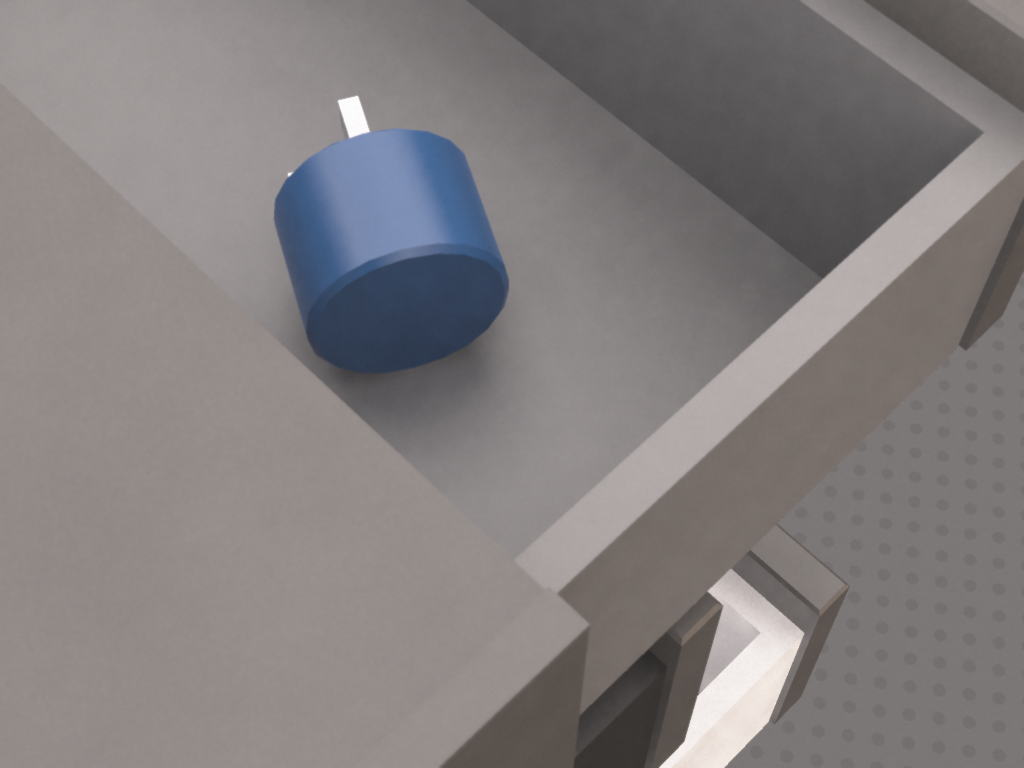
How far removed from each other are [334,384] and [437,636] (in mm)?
132

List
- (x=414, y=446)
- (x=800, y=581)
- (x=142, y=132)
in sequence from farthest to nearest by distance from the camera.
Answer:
(x=800, y=581)
(x=142, y=132)
(x=414, y=446)

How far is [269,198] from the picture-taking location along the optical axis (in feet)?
1.205

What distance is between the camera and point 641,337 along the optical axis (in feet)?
1.151

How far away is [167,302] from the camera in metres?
0.244

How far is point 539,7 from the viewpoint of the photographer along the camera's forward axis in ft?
1.223

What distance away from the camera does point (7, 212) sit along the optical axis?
0.252 meters

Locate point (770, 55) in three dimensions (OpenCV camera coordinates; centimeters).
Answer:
(4.8, -6.1, 32.2)

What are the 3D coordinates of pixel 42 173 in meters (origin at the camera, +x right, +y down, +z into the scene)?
(-0.069, -0.031, 0.255)

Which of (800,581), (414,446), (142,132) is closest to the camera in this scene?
(414,446)

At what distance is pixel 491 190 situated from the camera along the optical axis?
0.369m

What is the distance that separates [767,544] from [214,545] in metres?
0.245

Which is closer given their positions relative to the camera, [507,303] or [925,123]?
[925,123]

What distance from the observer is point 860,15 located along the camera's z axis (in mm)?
304

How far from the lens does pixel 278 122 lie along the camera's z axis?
37.7cm

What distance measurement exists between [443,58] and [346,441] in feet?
0.567

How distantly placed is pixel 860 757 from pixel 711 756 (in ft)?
0.858

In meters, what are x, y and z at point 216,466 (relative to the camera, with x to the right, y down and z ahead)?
(-0.039, 0.011, 0.232)

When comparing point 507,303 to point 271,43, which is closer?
point 507,303

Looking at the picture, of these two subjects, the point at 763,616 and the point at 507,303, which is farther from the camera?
the point at 763,616

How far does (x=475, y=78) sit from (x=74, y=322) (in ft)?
0.531

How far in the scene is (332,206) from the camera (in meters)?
0.319

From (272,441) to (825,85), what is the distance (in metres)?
0.136
